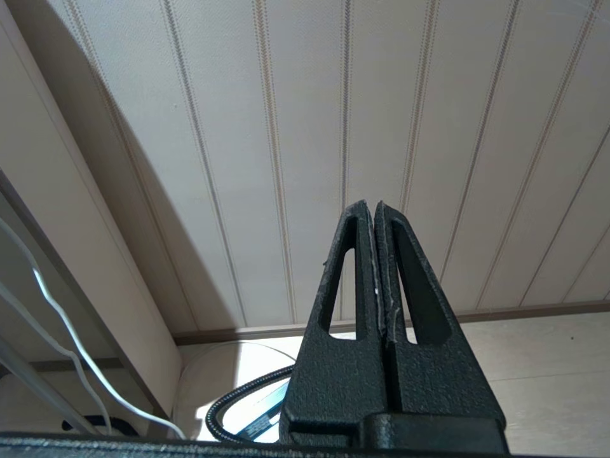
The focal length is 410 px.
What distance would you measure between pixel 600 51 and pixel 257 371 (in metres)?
1.069

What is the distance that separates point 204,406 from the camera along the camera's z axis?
1.107 meters

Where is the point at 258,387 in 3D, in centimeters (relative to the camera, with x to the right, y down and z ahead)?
(-12.2, 42.2, 110.3)

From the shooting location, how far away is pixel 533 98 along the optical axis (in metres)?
0.711

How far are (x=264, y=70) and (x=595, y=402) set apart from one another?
1156 millimetres

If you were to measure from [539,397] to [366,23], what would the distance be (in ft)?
3.354

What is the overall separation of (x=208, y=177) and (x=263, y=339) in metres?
0.574

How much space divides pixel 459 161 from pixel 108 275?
73.0 cm

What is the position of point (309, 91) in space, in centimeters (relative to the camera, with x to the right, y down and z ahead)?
(1.0, -24.0, 71.7)

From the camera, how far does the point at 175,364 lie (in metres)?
1.155

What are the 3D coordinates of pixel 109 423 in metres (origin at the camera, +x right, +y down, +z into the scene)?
(-0.434, 0.433, 0.940)

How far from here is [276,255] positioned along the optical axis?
1.019 metres

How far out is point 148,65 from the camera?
68.7 cm

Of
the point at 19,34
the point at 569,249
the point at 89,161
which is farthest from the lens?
the point at 569,249

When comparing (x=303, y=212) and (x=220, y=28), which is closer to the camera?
(x=220, y=28)

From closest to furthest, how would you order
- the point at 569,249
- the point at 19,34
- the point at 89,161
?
1. the point at 19,34
2. the point at 89,161
3. the point at 569,249

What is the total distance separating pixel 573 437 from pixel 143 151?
1.199m

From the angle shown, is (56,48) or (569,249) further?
(569,249)

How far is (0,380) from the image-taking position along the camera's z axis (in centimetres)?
120.0

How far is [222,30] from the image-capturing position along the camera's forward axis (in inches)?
25.48

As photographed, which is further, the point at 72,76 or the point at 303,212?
the point at 303,212

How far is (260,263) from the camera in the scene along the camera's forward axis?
1.040 metres

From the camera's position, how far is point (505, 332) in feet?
3.861
